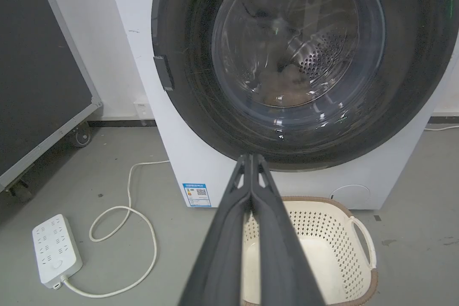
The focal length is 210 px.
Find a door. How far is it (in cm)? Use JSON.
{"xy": [196, 106], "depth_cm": 42.1}
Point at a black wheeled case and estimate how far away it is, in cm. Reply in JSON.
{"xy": [30, 85], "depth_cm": 73.4}
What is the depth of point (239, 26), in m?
0.382
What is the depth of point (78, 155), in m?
1.004
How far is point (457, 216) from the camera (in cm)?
64.1
